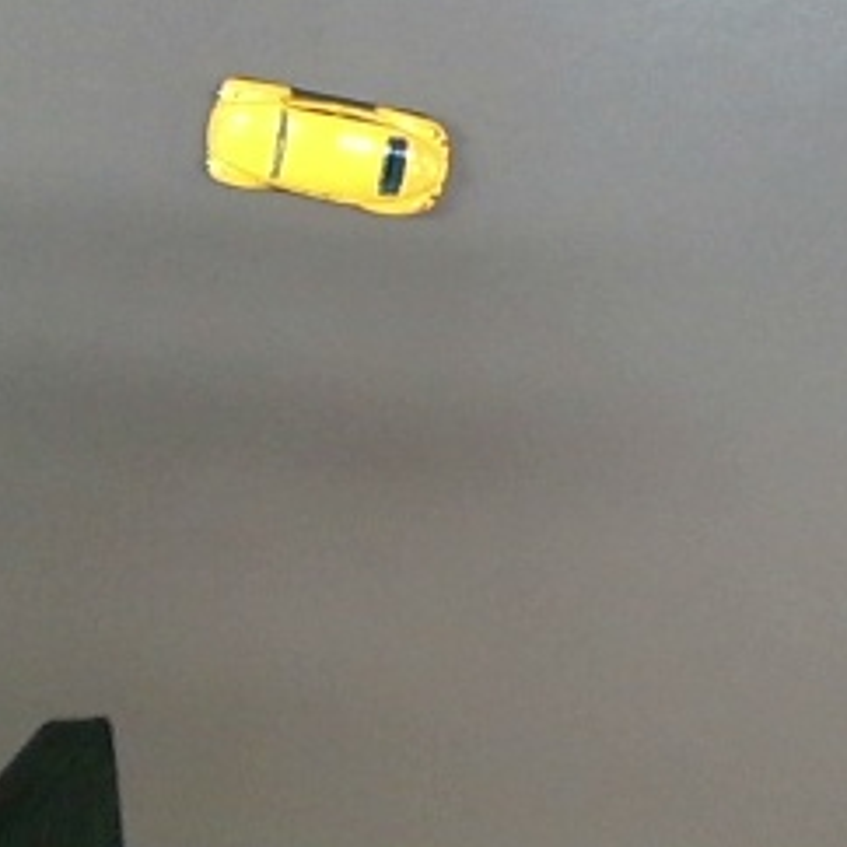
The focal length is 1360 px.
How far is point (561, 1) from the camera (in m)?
0.602
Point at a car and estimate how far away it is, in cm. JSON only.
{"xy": [323, 148], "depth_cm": 57.5}
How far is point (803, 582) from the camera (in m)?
0.635
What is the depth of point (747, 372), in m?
0.622
